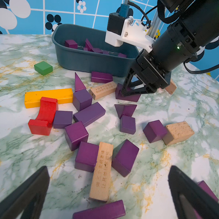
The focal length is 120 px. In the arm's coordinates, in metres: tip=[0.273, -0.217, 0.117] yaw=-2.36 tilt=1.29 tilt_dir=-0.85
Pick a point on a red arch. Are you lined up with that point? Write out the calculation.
Red arch: at (46, 113)
Spot straight below the gripper: (90, 200)
Gap right in the image ~ -0.092 m
Gap up in the image ~ 0.116 m
Image right, in the arm's axes = (cos(yaw), sin(yaw)) = (cos(-2.36), sin(-2.36)) = (-0.710, -0.704)
Image up, in the arm's axes = (-sin(yaw), cos(yaw)) = (0.704, -0.710)
Move = gap right * image right + gap up * image up = -0.092 * (-0.710, -0.704) + 0.116 * (0.704, -0.710) = (0.147, -0.018) m
New position = tip + move = (0.273, -0.217) + (0.147, -0.018) = (0.420, -0.235) m
Length of the move = sqrt(0.147**2 + (-0.018)**2) = 0.148 m
Lined up (within 0.02 m)? 0.148 >= 0.02, so no
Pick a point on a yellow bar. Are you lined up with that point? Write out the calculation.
Yellow bar: at (48, 94)
Spot straight below the gripper: (90, 200)
Gap right in the image ~ -0.105 m
Gap up in the image ~ 0.160 m
Image right, in the arm's axes = (cos(yaw), sin(yaw)) = (cos(-2.36), sin(-2.36)) = (-0.710, -0.704)
Image up, in the arm's axes = (-sin(yaw), cos(yaw)) = (0.704, -0.710)
Move = gap right * image right + gap up * image up = -0.105 * (-0.710, -0.704) + 0.160 * (0.704, -0.710) = (0.187, -0.040) m
New position = tip + move = (0.273, -0.217) + (0.187, -0.040) = (0.460, -0.257) m
Length of the move = sqrt(0.187**2 + (-0.040)**2) = 0.191 m
Lined up (within 0.02 m)? 0.191 >= 0.02, so no
